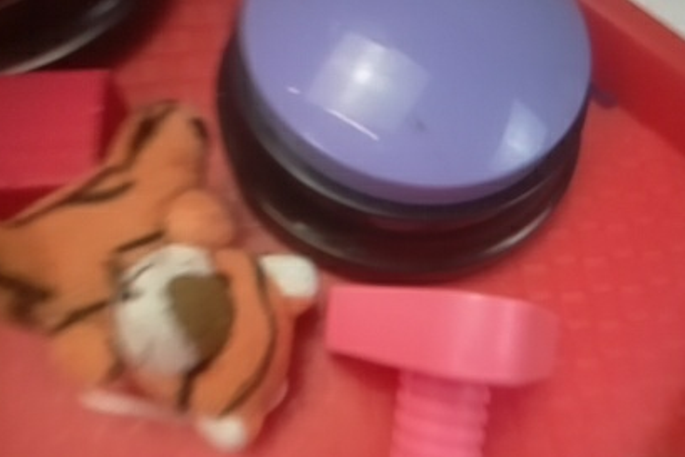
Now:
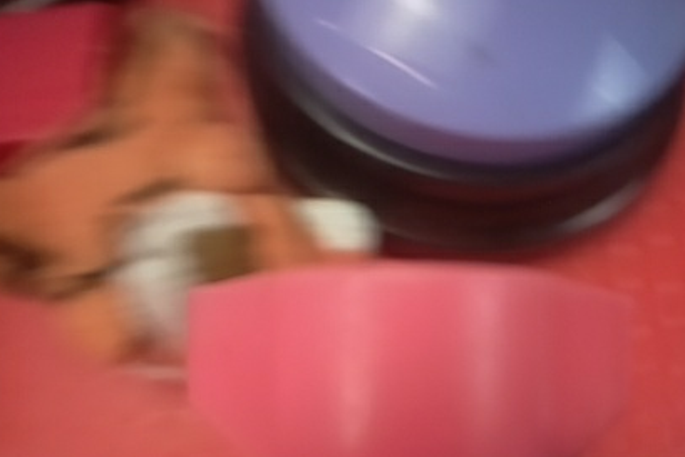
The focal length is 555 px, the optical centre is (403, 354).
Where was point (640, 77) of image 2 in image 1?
[544, 132]
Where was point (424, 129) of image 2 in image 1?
[376, 177]
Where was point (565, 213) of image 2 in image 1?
[488, 240]
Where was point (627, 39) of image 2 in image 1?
[531, 104]
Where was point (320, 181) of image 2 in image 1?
[285, 217]
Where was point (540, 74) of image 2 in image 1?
[465, 133]
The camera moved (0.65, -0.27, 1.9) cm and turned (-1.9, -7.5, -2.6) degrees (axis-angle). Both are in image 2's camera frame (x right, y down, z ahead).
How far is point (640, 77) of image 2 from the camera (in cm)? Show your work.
In image 1: (544, 132)
Lens distortion: too large to triangulate
Depth ≈ 8.1 cm
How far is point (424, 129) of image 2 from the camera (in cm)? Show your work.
In image 1: (376, 177)
Lens distortion: small
With the camera's turn undone = (376, 177) rotated by (1.9, 7.5, 2.6) degrees = (457, 156)
Disparity in x = 457 - 424 = 33 px
Pixels from centre = 457 - 403 = 54 px
Depth = (focal length × move right - pixels from centre × move ahead) / disparity = (555 × 0.65 - 54 × 1.9) / 33 = (360.75 - 102.6) / 33 = 258.15 / 33 = 7.8 cm
